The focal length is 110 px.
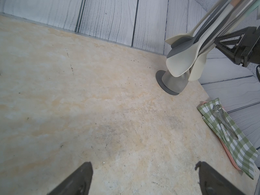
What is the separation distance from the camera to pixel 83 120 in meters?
0.249

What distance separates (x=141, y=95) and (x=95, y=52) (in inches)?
7.97

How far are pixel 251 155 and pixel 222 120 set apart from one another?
196 millimetres

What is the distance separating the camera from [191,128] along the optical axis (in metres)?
0.389

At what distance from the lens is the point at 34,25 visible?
1.115 ft

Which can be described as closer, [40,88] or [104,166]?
[104,166]

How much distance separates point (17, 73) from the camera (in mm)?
251

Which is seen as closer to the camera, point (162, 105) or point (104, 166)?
point (104, 166)

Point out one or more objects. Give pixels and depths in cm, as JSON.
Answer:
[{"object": "slotted spoon", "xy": [218, 109], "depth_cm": 49.5}, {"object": "green checked cloth", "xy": [240, 148], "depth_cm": 44.7}]

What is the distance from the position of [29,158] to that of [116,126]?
156mm

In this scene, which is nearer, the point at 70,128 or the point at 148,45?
the point at 70,128

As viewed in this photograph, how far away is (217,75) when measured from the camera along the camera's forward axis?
0.607 metres

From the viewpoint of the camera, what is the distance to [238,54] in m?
0.249

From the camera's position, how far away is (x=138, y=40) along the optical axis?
527 mm

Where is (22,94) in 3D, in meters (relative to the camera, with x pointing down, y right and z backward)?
(-0.006, -0.203, -0.233)

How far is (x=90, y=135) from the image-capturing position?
23.8 centimetres

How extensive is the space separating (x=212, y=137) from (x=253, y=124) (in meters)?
0.294

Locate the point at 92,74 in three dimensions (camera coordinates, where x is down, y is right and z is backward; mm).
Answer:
(-59, -106, -328)
